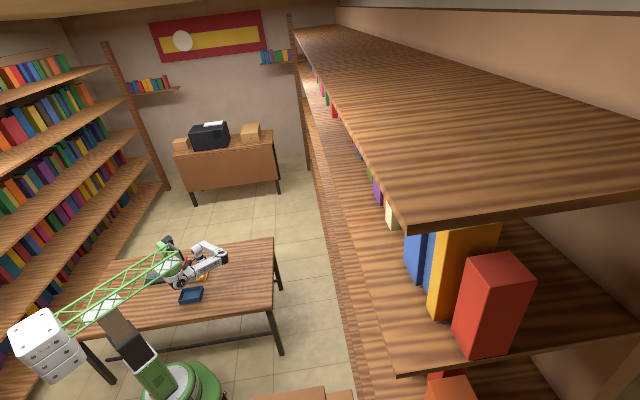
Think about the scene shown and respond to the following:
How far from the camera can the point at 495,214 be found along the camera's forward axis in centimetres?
53.3

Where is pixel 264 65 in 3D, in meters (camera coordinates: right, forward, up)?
(-0.962, 5.256, 2.332)

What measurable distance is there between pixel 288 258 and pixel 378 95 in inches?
123.50

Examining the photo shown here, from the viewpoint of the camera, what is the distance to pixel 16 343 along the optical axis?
1470 millimetres

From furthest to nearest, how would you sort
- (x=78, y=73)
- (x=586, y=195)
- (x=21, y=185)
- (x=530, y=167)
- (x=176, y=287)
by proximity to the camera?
(x=78, y=73)
(x=21, y=185)
(x=176, y=287)
(x=530, y=167)
(x=586, y=195)

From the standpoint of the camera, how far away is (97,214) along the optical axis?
4.019 metres

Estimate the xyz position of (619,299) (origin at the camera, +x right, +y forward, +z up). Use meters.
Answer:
(0.890, 0.901, -0.296)

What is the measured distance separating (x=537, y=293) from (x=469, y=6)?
1.615 meters

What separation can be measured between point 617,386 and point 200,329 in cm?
328.9

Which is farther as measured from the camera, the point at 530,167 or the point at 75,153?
the point at 75,153

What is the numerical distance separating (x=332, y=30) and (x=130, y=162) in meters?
4.135

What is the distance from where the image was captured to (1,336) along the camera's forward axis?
8.305 ft

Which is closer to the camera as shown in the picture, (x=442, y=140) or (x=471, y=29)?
(x=442, y=140)

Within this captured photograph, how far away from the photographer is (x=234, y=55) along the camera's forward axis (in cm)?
555.5

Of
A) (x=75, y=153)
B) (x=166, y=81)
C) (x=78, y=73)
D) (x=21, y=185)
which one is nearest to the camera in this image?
(x=21, y=185)

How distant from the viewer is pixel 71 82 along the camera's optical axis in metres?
4.772

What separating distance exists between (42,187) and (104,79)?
9.309 feet

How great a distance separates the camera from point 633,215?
32.58 inches

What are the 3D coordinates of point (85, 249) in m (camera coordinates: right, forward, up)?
(-3.227, 4.172, -0.681)

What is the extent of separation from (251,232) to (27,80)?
3.306 meters

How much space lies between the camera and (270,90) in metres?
5.958

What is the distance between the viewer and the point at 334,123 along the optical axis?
244.0 centimetres

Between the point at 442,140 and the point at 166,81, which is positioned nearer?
the point at 442,140
